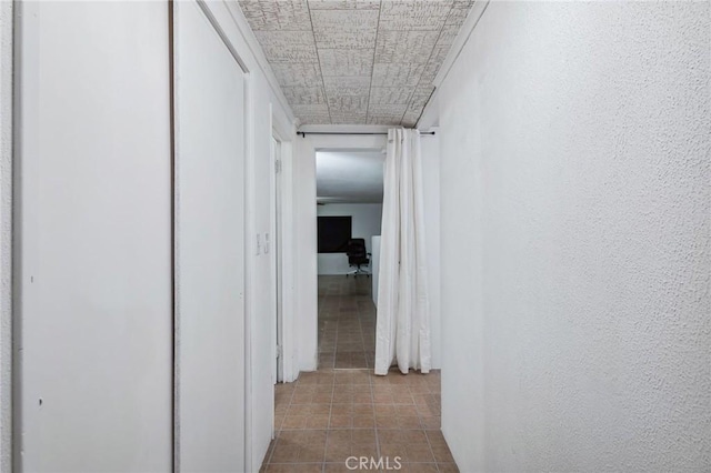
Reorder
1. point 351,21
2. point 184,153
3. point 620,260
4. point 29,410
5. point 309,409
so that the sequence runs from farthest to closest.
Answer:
point 309,409 > point 351,21 > point 184,153 > point 620,260 > point 29,410

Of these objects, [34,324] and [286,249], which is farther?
[286,249]

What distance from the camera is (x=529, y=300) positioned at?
1.10m

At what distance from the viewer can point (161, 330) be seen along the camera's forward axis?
3.29ft

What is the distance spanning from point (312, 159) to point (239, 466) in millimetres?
2570

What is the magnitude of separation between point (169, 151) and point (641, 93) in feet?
3.78

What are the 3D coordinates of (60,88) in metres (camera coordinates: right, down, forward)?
(-0.55, -0.27, 0.65)

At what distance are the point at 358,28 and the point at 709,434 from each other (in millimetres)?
1863

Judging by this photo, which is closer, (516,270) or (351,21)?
(516,270)

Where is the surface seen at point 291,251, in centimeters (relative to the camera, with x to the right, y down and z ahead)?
(-58, 14, 318)

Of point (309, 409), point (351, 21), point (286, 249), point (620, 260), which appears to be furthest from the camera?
point (286, 249)

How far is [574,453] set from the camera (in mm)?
866

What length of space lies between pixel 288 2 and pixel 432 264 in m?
2.56

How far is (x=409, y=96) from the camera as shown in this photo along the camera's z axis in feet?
8.68

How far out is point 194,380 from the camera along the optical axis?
114cm

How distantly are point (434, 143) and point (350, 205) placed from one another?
761 cm

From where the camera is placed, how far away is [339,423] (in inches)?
95.9

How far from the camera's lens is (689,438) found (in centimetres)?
56

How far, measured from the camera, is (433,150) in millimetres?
3525

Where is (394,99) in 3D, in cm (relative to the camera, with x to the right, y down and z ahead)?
(30, -106, 271)

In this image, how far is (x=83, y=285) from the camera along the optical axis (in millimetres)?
713

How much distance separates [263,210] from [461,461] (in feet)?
5.76

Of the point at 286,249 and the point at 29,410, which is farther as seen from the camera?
the point at 286,249
